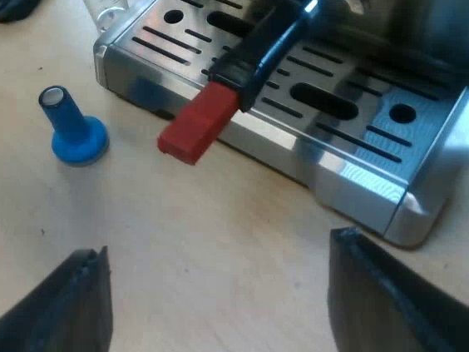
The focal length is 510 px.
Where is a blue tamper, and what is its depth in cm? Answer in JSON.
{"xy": [74, 131], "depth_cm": 44.1}
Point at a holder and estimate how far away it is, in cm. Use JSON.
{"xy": [257, 48], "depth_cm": 28.8}
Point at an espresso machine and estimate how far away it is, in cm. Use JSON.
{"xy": [336, 177], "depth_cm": 36.8}
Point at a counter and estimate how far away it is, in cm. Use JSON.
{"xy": [186, 235], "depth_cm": 41.2}
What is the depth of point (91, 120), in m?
0.47
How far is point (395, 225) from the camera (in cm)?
35.9
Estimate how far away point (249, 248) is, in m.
0.40
